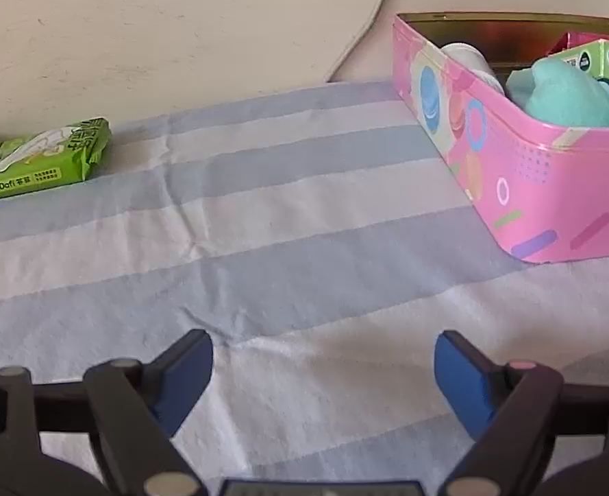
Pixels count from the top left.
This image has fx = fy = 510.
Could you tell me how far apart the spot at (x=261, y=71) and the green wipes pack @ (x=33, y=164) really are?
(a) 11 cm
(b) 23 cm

b

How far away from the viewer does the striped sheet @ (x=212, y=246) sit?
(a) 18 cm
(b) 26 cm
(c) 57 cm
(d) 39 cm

b

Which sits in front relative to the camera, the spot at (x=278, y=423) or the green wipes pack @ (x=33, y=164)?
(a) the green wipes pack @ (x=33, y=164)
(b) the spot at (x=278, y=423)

b

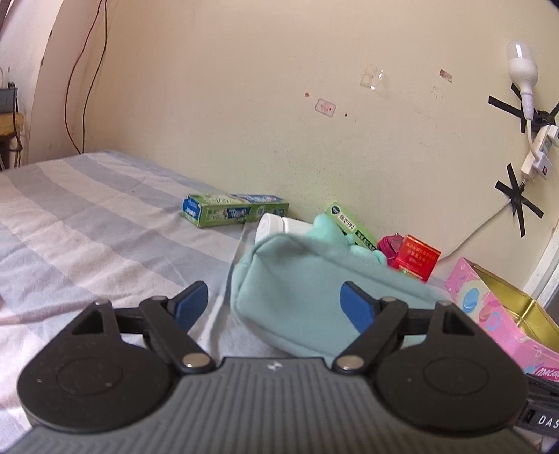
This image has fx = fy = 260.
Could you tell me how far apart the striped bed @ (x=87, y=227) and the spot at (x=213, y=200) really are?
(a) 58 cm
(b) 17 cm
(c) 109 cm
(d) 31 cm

b

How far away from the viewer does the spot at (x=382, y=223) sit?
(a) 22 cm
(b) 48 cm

b

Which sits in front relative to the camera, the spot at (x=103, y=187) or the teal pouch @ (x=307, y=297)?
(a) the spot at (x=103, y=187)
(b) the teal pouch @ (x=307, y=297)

b

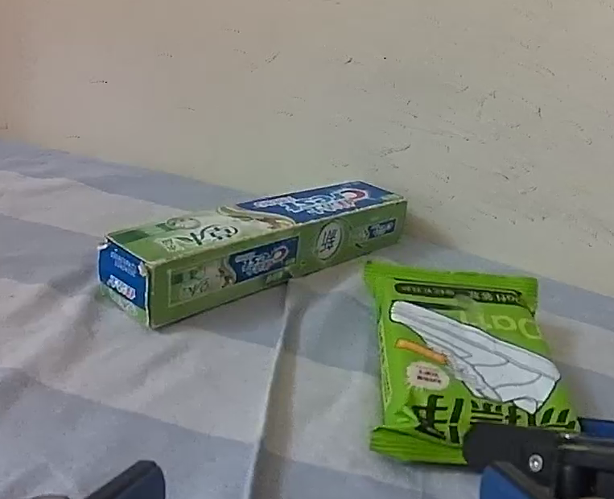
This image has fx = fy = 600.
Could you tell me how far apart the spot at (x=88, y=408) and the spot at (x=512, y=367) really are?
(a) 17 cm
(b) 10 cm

a

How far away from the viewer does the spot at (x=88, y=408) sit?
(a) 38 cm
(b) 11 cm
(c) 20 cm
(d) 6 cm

c

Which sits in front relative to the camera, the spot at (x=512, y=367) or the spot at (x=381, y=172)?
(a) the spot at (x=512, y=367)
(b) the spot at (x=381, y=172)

a

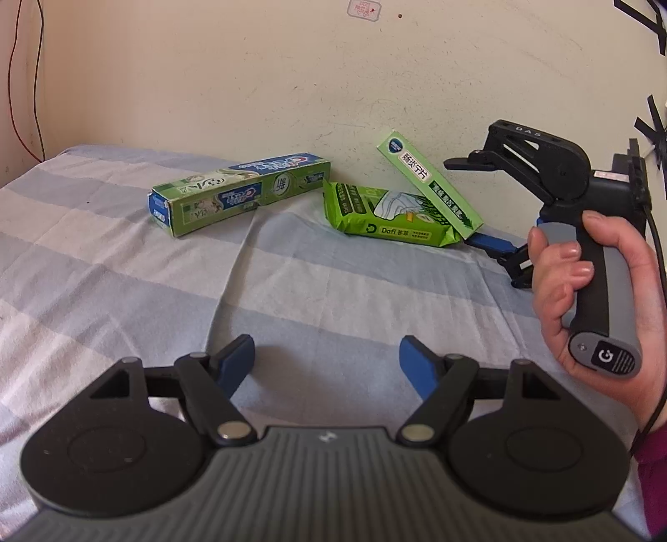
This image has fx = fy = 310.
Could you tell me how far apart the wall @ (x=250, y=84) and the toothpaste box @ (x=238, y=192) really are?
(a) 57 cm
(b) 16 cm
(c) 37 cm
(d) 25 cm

b

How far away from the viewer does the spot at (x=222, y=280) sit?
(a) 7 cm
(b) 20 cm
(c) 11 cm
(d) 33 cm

b

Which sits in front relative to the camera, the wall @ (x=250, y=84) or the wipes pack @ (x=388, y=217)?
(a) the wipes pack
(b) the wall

a

